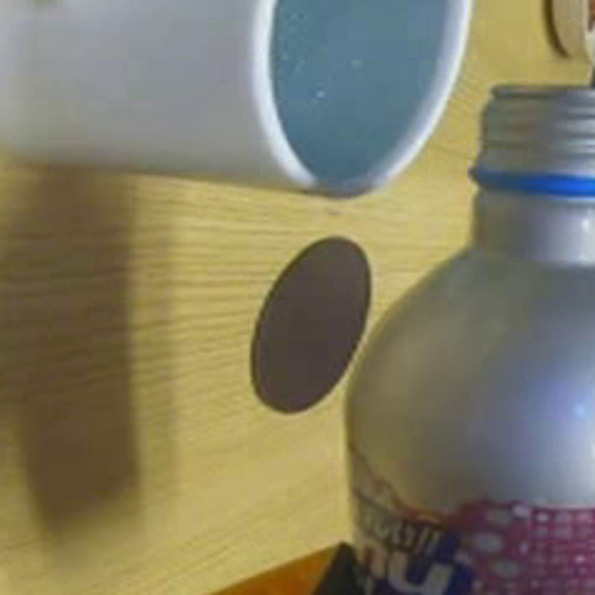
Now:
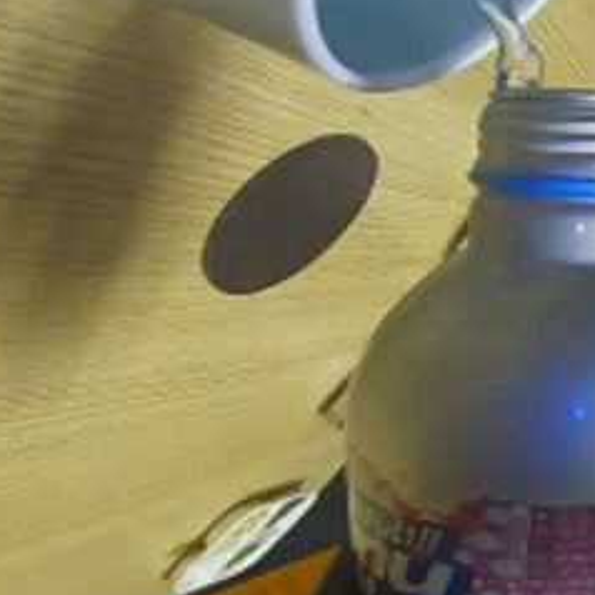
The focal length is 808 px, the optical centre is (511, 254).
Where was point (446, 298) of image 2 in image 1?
moved
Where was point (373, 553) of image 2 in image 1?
on the gripper
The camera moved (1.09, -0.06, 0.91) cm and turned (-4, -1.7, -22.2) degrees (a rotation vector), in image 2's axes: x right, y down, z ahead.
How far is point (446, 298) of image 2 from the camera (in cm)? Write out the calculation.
Match in image 1: it moved, so can't triangulate
Estimated depth ≈ 11.9 cm
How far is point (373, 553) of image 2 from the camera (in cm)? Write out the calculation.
Match in image 1: it moves with the camera, so can't triangulate
Estimated depth ≈ 12.2 cm
